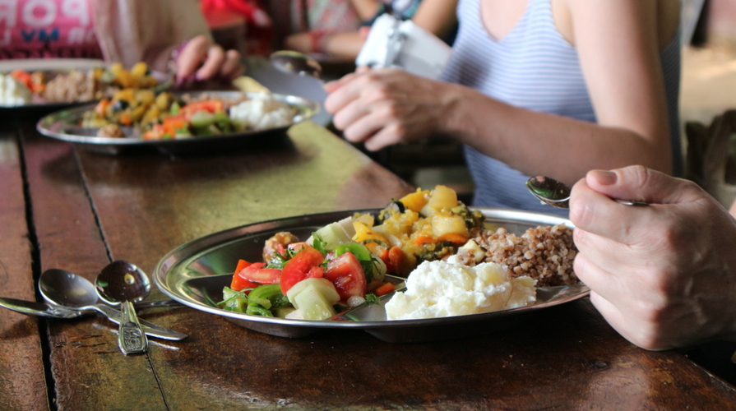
Query: Which object lies further away from the lens, the spoon held in hand located at (560, 192) or the second stainless steel plate located at (169, 145)?
Result: My answer is the second stainless steel plate.
Query: Looking at this photo, is the spot at pixel (524, 155) or the mashed white food located at (460, 290) farther from where the picture was taken?
Result: the spot at pixel (524, 155)
Query: Please give distance of the mashed white food located at (460, 290) from the second stainless steel plate located at (169, 145). (Unit: centimeters)
Result: 62.3 centimetres
Query: Compare the depth of the spot at pixel (474, 294) and the spot at pixel (442, 125). Which is farther?
Result: That would be the spot at pixel (442, 125).
Query: Checking: how far is the plate of food located at (381, 271) from my camera right now in centimeters?
Result: It's roughly 69.5 centimetres from the lens.
Query: i need the depth for the spot at pixel (618, 283)
(Unit: centimeters)
Result: It's 63.9 centimetres away.
Query: How much distance lies between the spoon held in hand located at (560, 192) and the spot at pixel (618, 283), point to point in centimeters?
Result: I get 6.8 centimetres.
